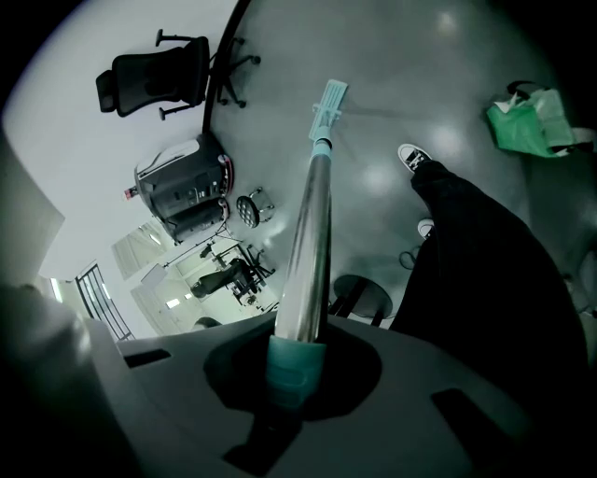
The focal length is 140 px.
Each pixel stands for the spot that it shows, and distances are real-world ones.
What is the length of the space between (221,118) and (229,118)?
0.192 metres

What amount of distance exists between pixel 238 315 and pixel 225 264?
14.193 ft

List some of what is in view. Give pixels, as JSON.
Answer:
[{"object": "mop handle", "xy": [307, 233]}, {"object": "floor", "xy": [449, 75]}]

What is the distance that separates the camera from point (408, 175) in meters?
0.523

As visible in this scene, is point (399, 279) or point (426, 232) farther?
point (399, 279)

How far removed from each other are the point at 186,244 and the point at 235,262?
1.033 metres

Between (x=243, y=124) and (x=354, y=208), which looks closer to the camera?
(x=354, y=208)

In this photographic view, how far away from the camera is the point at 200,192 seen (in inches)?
55.64

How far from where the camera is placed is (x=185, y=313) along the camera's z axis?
3.906 metres

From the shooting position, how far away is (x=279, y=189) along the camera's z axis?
45.68 inches

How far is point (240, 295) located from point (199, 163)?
5.774 ft

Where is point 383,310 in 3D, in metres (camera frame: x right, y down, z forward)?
(0.733, 0.608, 1.026)

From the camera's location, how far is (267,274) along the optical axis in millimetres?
2349

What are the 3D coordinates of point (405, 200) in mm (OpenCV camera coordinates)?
(529, -194, 586)

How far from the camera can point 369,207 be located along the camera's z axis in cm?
73.6

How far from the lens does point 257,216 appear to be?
128.7 cm

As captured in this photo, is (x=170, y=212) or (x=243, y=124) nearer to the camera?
(x=243, y=124)

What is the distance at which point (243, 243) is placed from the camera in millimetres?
2540
